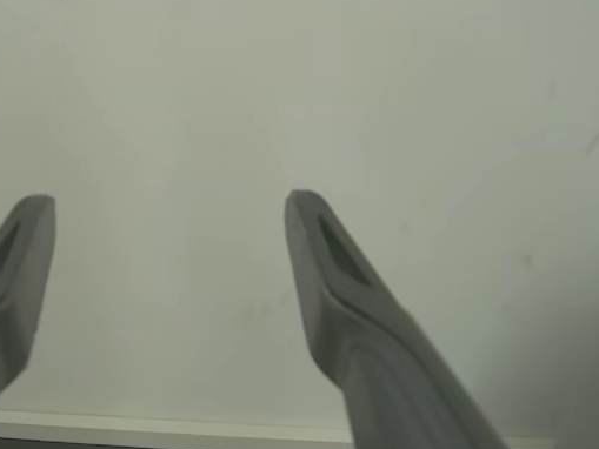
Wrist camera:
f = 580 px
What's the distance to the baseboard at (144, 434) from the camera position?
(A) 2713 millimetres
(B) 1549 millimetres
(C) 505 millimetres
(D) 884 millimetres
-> C
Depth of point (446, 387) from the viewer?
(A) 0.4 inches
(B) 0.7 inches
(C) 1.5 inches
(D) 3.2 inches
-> D
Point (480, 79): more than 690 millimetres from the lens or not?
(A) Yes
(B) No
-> B
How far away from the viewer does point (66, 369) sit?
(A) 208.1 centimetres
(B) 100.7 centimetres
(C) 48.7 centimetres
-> C
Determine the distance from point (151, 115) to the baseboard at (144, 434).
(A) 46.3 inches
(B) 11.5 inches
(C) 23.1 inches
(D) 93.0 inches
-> B
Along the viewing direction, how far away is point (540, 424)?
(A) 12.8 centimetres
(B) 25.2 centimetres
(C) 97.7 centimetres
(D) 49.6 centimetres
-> D
